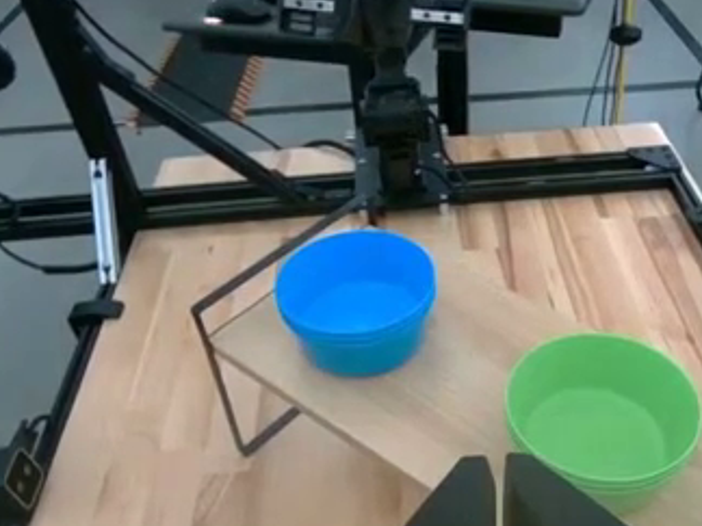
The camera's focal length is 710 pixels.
To center on the green bowl at pixel (603, 405), the arm must translate right.
The fingertips would draw even with the green bowl at pixel (603, 405) after a forward move of 343 millimetres.
